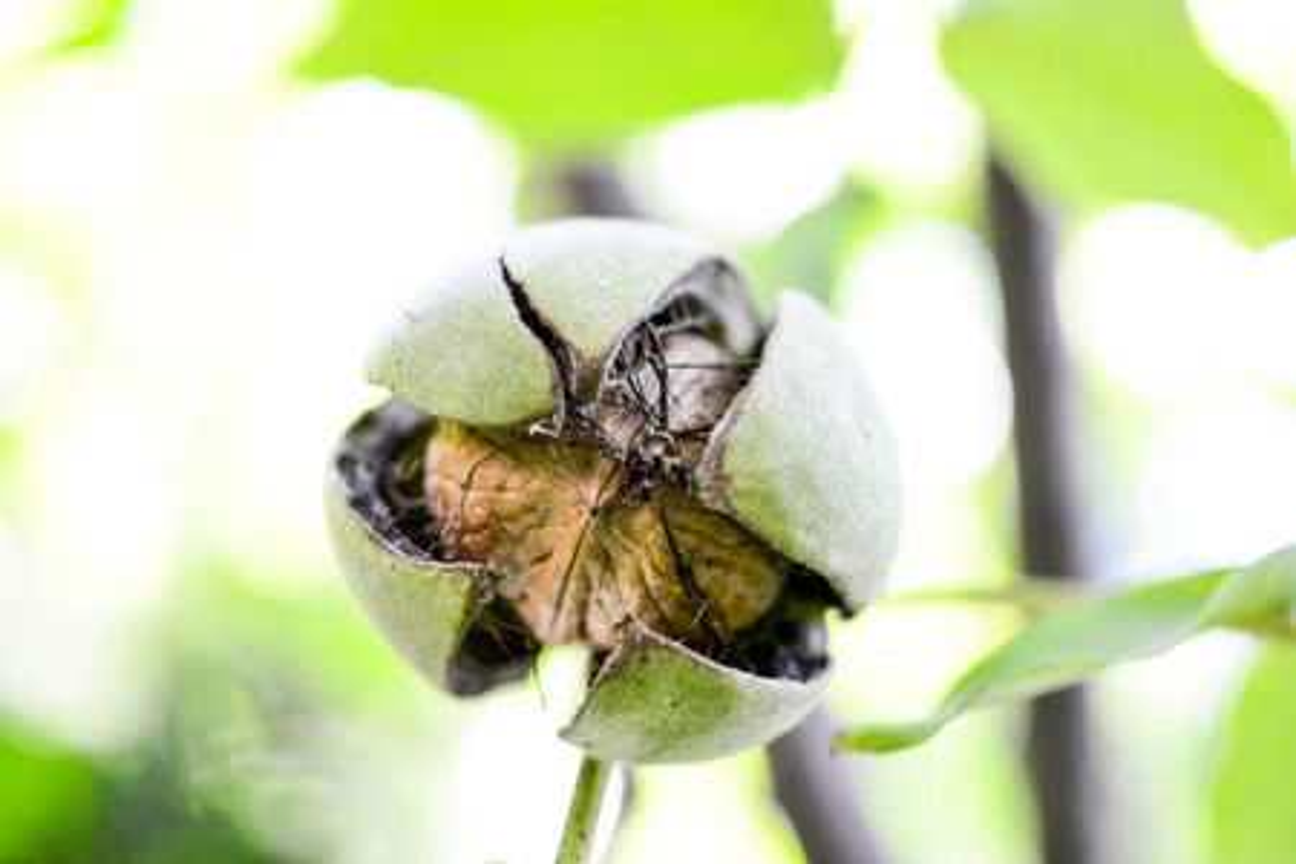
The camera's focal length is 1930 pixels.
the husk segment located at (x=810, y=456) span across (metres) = 0.018
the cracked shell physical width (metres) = 0.050
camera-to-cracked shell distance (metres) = 0.167
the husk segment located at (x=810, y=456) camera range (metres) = 0.170
